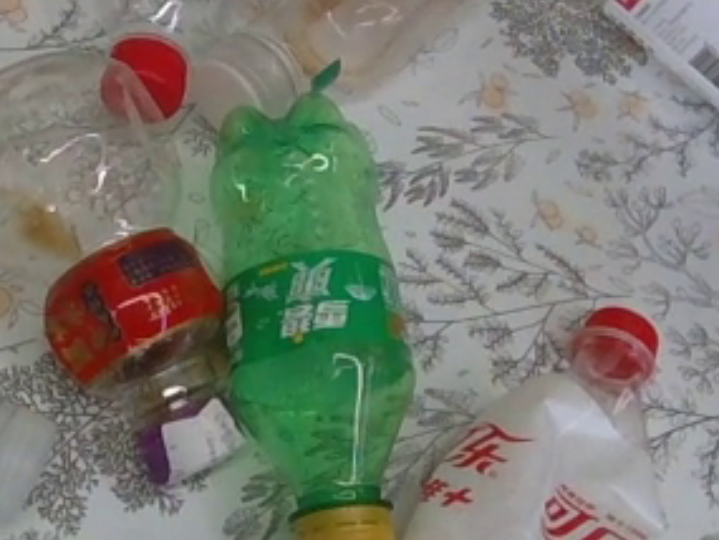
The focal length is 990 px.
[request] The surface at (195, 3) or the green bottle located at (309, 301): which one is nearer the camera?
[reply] Between the surface at (195, 3) and the green bottle located at (309, 301), the one more in the foreground is the green bottle located at (309, 301).
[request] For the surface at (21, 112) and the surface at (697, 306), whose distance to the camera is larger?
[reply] Between the surface at (21, 112) and the surface at (697, 306), the greater distance from the camera belongs to the surface at (697, 306).
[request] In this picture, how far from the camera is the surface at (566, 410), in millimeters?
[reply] Seen from the camera, the surface at (566, 410) lies at a depth of 348mm.
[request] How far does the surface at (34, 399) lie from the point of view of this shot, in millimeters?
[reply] The z-distance from the camera to the surface at (34, 399) is 330mm.
